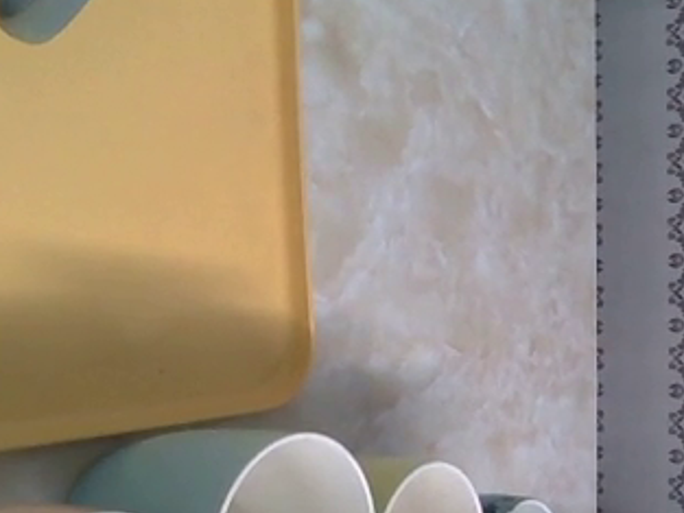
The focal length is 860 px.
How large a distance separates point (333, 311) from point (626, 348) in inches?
16.43

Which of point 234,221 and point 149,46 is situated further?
point 234,221

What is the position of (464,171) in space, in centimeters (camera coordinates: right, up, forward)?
(8.3, 5.6, 58.4)

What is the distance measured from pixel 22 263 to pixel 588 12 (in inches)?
22.66

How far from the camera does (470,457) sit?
22.19 inches

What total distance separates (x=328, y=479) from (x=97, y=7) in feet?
0.702

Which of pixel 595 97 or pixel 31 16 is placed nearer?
pixel 31 16

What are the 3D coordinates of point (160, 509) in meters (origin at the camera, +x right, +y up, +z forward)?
(-0.061, -0.086, 0.291)

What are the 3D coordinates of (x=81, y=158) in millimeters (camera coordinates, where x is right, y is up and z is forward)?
(-103, 38, 363)

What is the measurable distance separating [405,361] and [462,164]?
0.479ft

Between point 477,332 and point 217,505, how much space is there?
33.9 centimetres

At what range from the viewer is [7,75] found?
34.3cm

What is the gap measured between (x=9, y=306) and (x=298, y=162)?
168 mm

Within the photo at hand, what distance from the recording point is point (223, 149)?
0.420m

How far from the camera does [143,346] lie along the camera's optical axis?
14.75 inches

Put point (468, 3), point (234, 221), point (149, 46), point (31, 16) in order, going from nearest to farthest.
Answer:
point (31, 16) → point (149, 46) → point (234, 221) → point (468, 3)

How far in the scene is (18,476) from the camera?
0.329 m

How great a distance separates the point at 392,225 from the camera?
51.9cm

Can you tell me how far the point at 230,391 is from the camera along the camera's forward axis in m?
0.408

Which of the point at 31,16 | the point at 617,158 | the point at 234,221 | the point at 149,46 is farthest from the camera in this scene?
the point at 617,158

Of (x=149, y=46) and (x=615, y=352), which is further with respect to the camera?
(x=615, y=352)

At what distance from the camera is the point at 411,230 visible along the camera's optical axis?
0.535 m

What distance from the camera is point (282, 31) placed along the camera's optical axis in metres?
0.453
